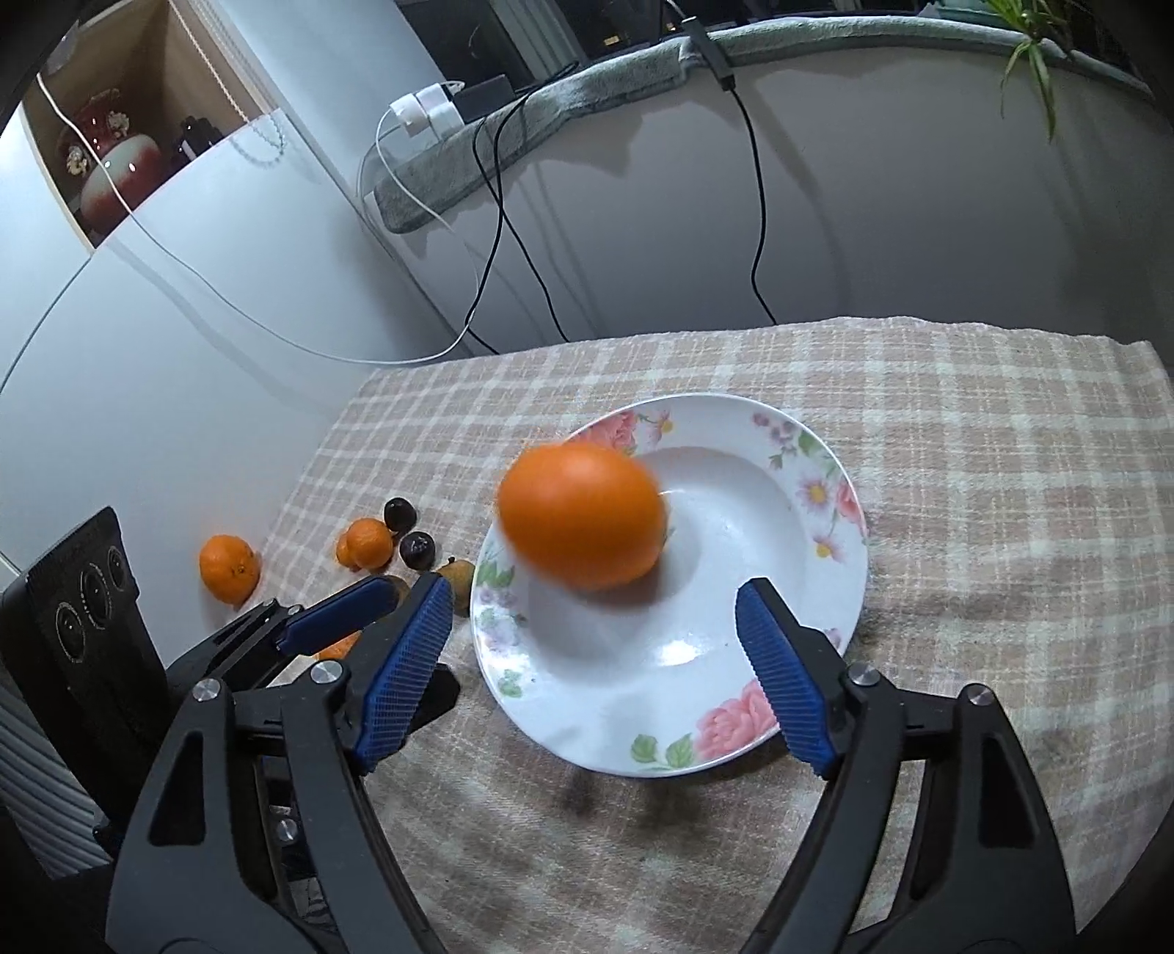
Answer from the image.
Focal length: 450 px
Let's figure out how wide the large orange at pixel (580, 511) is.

approx. 2.7 inches

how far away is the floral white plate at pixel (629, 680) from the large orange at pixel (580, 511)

approx. 3.1 inches

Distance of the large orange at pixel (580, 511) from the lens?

approx. 6.8 inches

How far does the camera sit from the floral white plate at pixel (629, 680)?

approx. 7.0 inches

